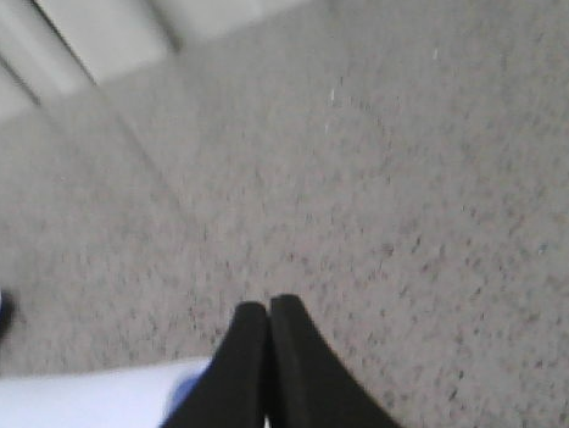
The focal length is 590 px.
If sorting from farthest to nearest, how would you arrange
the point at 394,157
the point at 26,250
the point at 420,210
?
1. the point at 26,250
2. the point at 394,157
3. the point at 420,210

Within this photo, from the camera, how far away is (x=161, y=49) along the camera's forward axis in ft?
1.974

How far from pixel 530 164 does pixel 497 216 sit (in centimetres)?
3.5

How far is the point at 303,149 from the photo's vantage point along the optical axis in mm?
370

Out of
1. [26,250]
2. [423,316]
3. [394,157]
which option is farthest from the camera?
[26,250]

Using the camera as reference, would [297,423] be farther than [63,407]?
No

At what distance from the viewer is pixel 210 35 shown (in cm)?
59.8

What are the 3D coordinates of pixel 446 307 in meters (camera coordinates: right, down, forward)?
(0.065, 0.038, 0.246)

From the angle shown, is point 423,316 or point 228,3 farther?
point 228,3

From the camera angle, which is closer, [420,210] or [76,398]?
[76,398]

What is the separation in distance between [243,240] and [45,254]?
15.7 centimetres

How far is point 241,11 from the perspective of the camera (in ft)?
1.909

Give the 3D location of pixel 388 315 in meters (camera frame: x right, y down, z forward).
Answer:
(0.043, 0.042, 0.254)

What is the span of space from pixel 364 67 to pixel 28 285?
0.266 metres

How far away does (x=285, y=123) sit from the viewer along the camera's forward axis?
0.400 m

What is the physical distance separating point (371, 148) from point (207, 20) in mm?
319

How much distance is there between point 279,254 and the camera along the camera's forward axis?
309 millimetres

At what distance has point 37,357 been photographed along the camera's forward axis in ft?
1.069

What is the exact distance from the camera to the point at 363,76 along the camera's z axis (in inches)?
15.91

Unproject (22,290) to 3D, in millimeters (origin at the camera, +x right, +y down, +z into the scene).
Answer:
(-167, 49, 381)

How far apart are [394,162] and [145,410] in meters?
0.182

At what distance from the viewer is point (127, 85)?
22.78 inches

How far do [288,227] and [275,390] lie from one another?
0.230m
